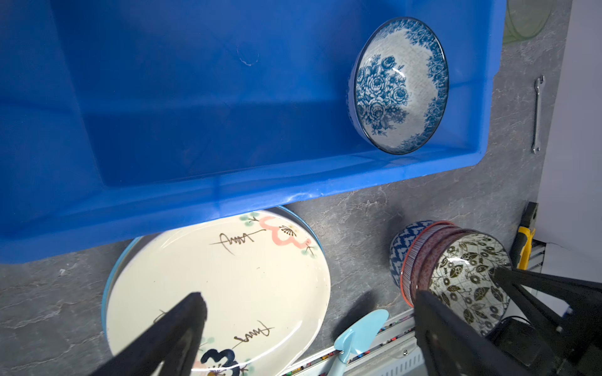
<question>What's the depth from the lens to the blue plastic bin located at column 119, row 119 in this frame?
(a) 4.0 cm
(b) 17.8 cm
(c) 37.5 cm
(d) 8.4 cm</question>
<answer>(b) 17.8 cm</answer>
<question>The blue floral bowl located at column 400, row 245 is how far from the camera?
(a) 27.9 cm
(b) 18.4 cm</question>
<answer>(a) 27.9 cm</answer>
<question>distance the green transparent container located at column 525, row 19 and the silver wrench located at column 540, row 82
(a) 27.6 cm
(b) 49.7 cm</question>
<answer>(a) 27.6 cm</answer>
